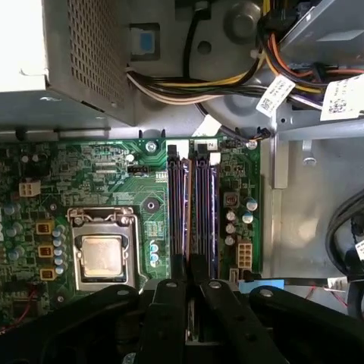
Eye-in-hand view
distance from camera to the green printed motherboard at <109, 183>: 22 cm
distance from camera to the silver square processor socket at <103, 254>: 22 cm
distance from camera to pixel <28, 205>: 22 cm
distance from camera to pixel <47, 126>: 20 cm
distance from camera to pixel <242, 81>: 21 cm
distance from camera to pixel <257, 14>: 22 cm
